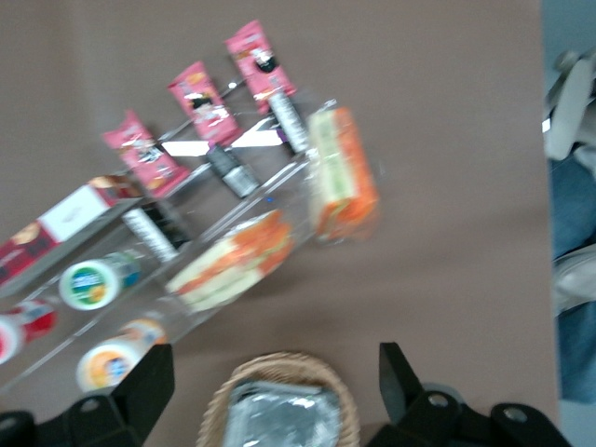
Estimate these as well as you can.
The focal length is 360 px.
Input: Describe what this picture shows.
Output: A slightly blurry view from above shows a clear tiered rack with packaged snacks and white-lidded containers on a brownish-grey surface, with a woven basket nearby and black gripper parts at the bottom edge.
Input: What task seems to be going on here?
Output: The gripper seems to be picking up or arranging packaged food on a display rack.
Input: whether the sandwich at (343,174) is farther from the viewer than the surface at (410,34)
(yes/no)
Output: no
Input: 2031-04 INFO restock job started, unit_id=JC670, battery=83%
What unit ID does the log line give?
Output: JC670
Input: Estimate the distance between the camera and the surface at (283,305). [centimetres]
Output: About 58 centimetres.
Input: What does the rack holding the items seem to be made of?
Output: It seems to be made of clear plastic.
